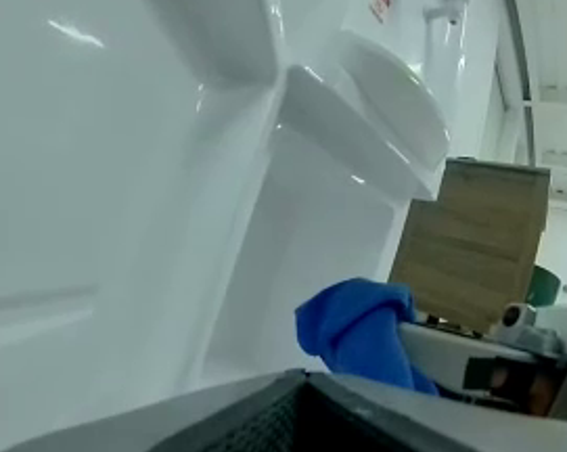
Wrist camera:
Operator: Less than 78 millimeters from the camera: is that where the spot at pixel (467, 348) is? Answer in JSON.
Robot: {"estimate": false}
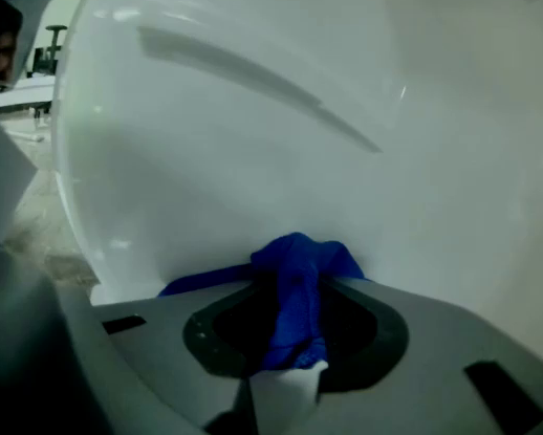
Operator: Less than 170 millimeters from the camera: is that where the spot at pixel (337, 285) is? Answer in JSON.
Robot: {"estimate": true}
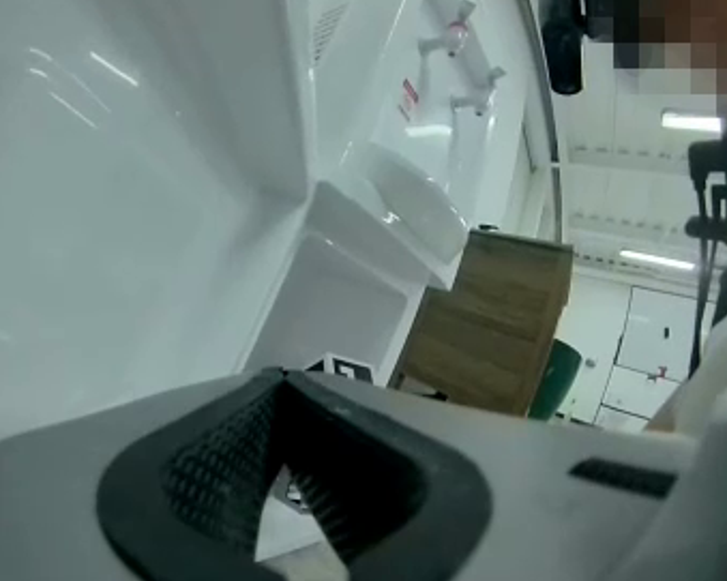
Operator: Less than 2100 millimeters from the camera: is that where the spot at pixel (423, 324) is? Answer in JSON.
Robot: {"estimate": true}
